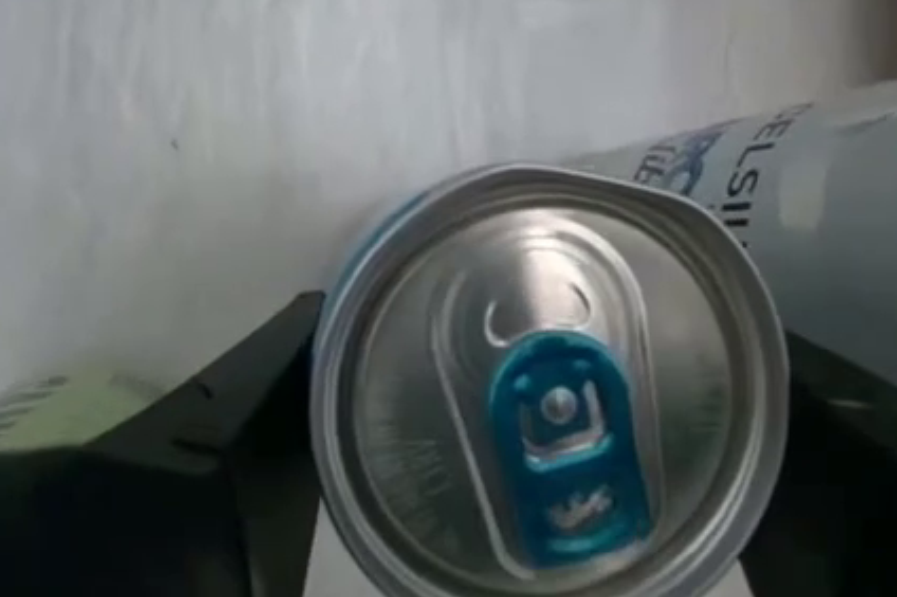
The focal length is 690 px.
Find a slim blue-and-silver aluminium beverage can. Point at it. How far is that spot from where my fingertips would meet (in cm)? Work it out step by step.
Where the fingertips would meet: pixel (517, 338), depth ≈ 10.9 cm
Slim blue-and-silver aluminium beverage can: pixel (551, 411), depth ≈ 7.3 cm
Forward = object depth - fingertip depth = 7.3 - 10.9 = -3.6 cm
Right of the fingertips ≈ 0.0 cm
Down from the fingertips ≈ 0.2 cm
Straight-line distance = √(forward² + right² + down²) = √((-3.6)² + 0.0² + 0.2²) = 3.6 cm
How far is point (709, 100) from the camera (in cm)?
23.7
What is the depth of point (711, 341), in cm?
7.8
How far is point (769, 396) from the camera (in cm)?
7.7
